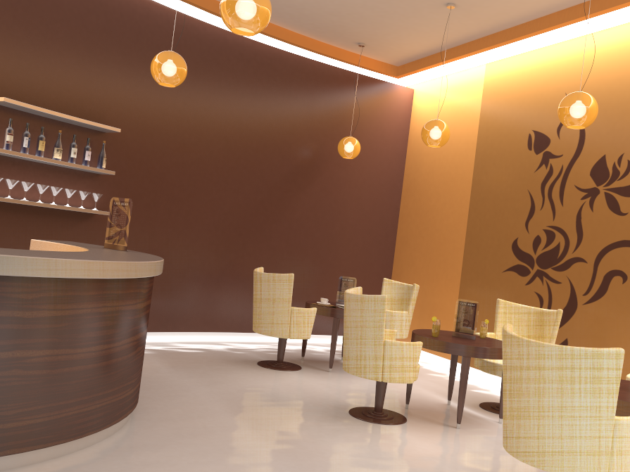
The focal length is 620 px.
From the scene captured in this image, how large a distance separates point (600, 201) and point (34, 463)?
5.36 metres

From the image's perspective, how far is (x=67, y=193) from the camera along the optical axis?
20.4 ft

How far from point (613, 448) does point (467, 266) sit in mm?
4791

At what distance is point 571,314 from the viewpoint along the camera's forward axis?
6279 millimetres

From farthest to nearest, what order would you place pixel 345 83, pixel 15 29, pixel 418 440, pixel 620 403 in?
pixel 345 83 > pixel 15 29 > pixel 418 440 > pixel 620 403

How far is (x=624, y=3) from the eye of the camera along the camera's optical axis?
5.63 m

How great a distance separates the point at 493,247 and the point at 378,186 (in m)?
2.19

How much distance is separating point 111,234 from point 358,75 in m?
4.90

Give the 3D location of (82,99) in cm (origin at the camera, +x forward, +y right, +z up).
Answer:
(640, -237, 139)

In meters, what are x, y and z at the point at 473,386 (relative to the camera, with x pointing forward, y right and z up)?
(6.82, 1.74, -1.65)

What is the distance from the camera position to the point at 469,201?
7852 millimetres

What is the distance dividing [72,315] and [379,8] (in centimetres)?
496

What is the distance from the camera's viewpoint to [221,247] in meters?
7.78

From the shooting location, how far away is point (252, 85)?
7892mm

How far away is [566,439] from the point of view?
3043mm

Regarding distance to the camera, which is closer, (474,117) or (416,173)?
(474,117)

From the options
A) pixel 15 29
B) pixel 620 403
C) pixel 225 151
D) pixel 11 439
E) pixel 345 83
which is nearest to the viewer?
pixel 11 439

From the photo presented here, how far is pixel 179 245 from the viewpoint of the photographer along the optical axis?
7.41m

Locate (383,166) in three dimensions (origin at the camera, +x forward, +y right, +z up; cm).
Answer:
(902, 99, 101)

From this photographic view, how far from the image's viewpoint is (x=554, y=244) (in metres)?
6.57

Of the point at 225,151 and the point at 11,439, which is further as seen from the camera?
the point at 225,151

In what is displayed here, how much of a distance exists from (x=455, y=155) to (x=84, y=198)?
4615 mm

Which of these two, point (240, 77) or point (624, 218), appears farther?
point (240, 77)
